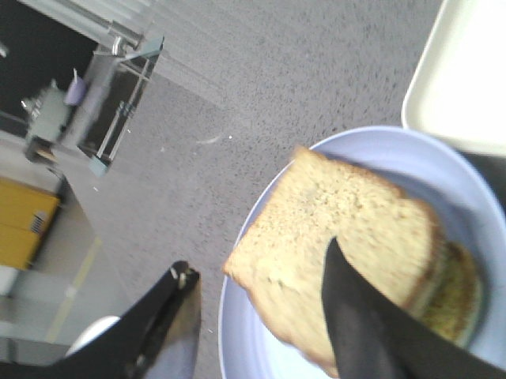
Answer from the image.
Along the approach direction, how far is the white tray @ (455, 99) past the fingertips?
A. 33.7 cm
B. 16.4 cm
B
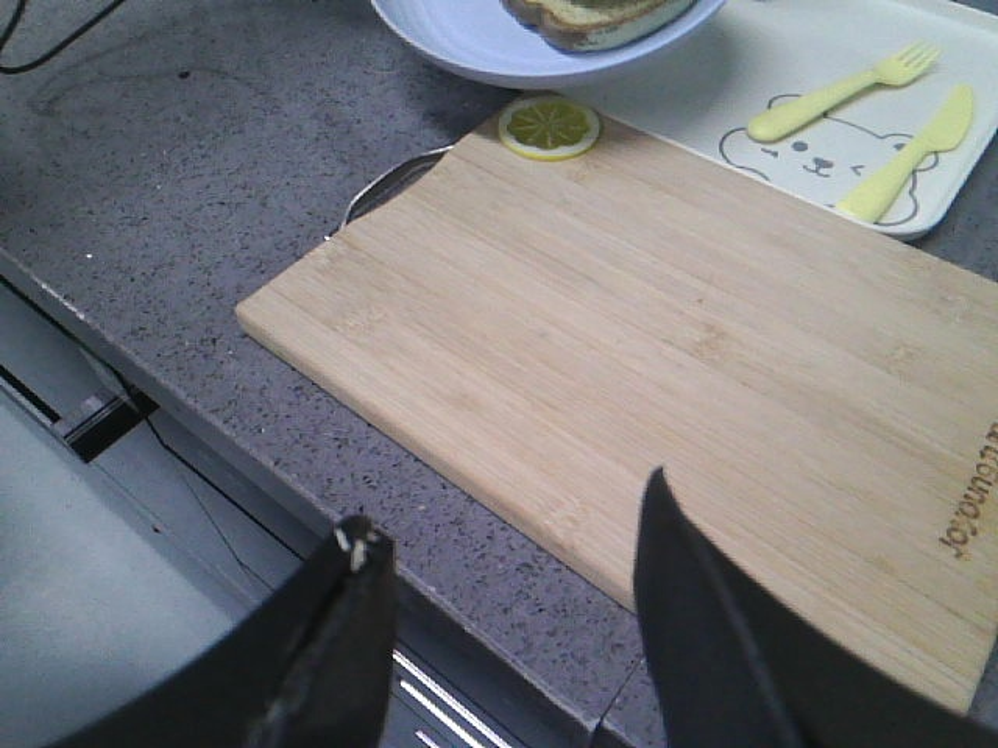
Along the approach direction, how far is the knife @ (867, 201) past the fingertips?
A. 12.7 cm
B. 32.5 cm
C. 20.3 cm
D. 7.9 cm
B
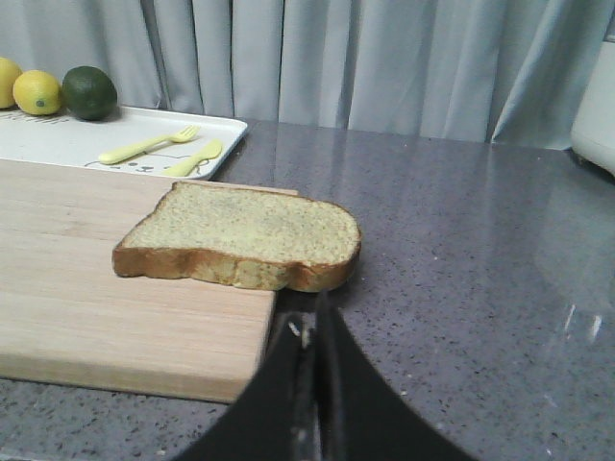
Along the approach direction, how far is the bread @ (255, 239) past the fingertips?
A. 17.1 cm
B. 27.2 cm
A
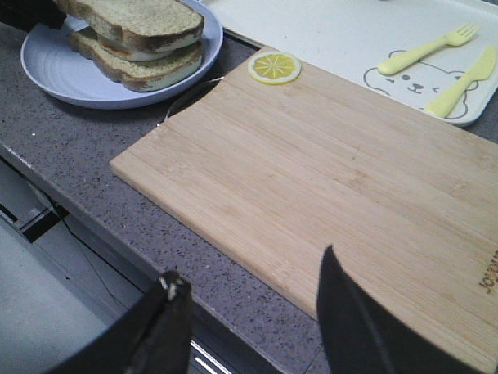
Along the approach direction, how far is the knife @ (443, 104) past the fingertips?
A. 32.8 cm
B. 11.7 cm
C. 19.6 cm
A
